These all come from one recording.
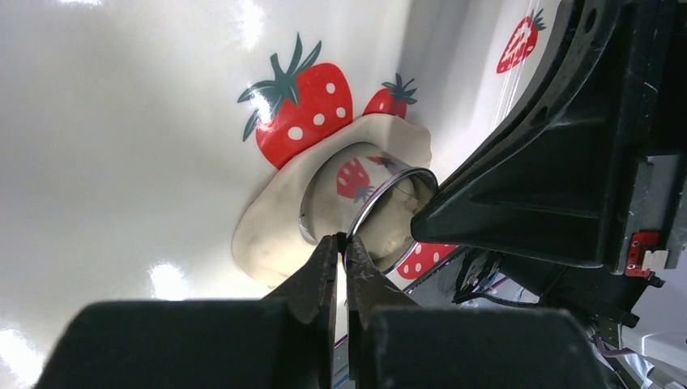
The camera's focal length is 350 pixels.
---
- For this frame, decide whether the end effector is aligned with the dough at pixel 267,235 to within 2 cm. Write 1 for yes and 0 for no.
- 0
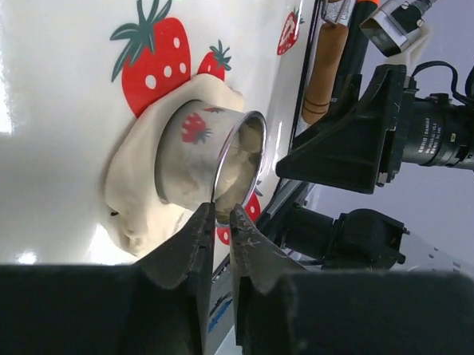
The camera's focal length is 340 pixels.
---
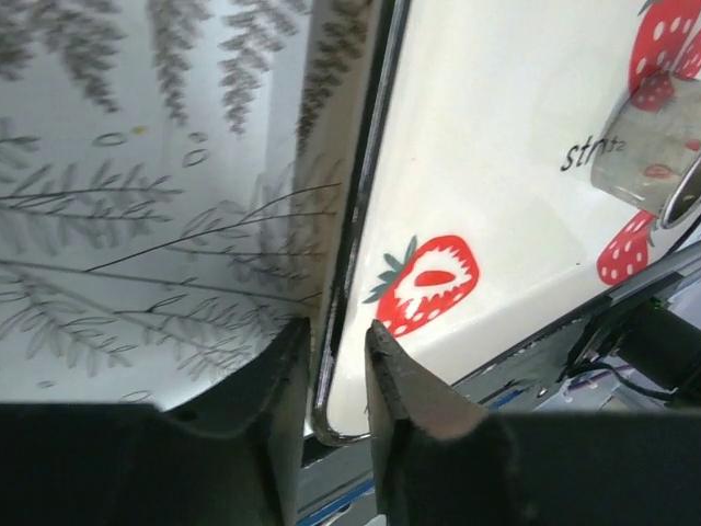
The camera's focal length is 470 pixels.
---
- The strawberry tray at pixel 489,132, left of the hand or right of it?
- right
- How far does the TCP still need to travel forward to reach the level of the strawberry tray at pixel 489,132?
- roughly 4.6 cm
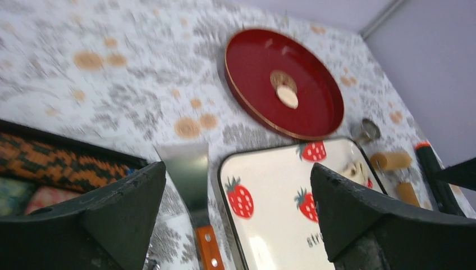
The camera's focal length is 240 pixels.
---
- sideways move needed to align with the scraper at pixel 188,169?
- left: 7.2 cm
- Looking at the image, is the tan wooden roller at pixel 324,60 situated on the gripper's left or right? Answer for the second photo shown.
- right
